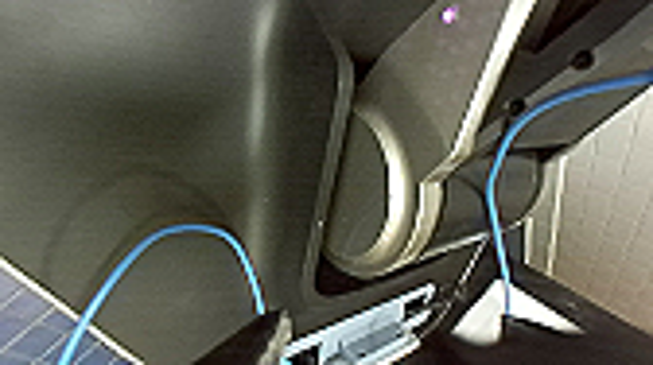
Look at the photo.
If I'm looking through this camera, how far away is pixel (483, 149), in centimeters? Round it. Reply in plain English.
The distance between the lens and pixel (483, 149) is 19 centimeters.
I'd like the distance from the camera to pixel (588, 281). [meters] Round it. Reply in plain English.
The z-distance from the camera to pixel (588, 281) is 1.53 meters.
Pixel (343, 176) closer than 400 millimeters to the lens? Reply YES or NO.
YES.
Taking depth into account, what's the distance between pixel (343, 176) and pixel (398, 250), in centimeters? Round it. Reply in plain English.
Between pixel (343, 176) and pixel (398, 250), the distance is 6 centimeters.
